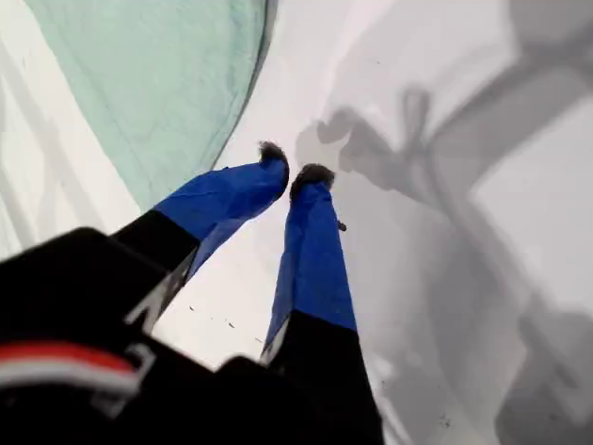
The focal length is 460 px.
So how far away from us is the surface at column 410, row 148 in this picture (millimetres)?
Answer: Approx. 149 millimetres
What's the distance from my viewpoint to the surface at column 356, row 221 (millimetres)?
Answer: Approx. 175 millimetres
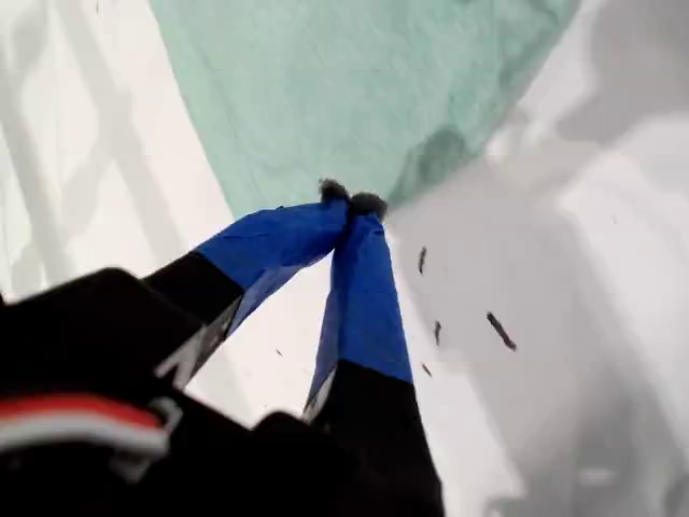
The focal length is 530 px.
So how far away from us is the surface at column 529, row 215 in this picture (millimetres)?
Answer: Approx. 190 millimetres
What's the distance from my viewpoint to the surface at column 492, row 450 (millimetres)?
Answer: Approx. 220 millimetres
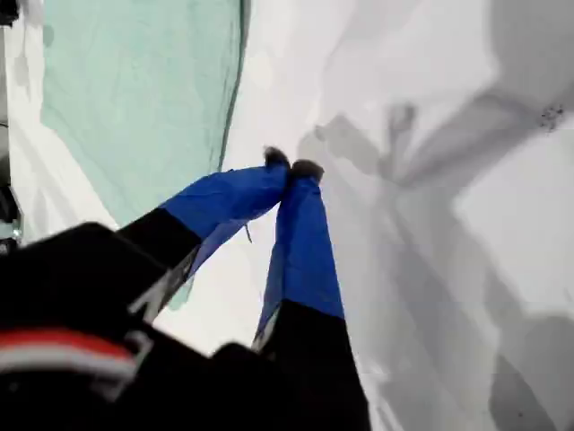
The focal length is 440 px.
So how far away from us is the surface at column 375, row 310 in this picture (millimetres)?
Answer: Approx. 183 millimetres
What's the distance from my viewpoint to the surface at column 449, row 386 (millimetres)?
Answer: Approx. 167 millimetres
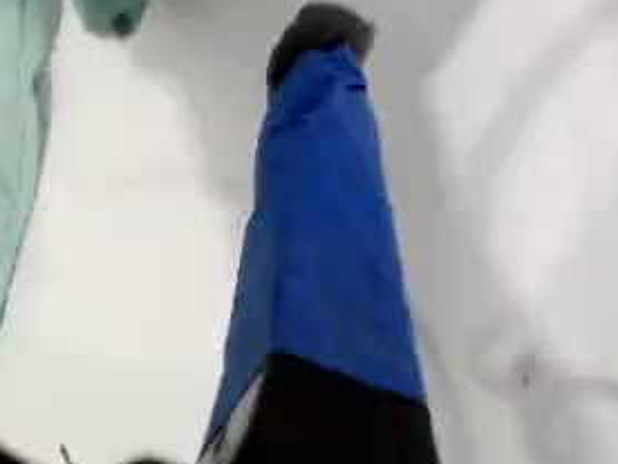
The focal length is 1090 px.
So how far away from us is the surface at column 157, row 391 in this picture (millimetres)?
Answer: Approx. 317 millimetres
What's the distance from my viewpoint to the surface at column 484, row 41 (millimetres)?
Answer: Approx. 223 millimetres
